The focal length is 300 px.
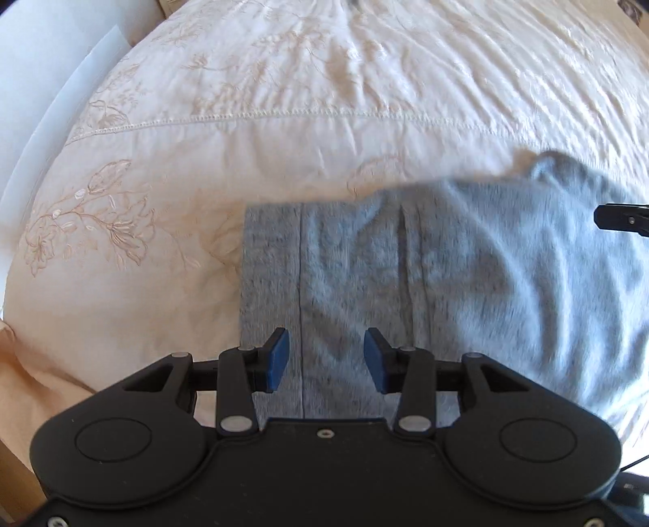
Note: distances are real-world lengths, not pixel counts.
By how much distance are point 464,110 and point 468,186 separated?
0.107 meters

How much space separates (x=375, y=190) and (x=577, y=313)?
8.11 inches

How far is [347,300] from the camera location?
192 mm

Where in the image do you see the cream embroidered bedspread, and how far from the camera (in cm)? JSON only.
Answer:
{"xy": [283, 81], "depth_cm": 27.8}

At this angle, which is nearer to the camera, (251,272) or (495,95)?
(251,272)

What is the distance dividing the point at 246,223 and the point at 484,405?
0.191 metres

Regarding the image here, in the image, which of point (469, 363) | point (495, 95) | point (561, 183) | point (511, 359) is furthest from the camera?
point (495, 95)

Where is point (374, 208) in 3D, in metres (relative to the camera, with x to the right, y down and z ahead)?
(0.033, -0.041, 0.212)

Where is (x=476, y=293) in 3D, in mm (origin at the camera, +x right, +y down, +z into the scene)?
(105, 19, 196)

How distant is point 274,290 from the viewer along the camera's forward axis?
0.637ft

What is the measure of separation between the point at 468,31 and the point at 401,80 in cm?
20.1

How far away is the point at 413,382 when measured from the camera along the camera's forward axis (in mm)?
79

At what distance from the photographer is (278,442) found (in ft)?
0.181

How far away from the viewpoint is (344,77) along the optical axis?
27.6 centimetres

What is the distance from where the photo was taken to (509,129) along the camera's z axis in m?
0.254

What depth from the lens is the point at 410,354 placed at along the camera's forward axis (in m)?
0.098

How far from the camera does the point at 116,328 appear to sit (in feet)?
0.694

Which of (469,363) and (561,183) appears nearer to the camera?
(469,363)
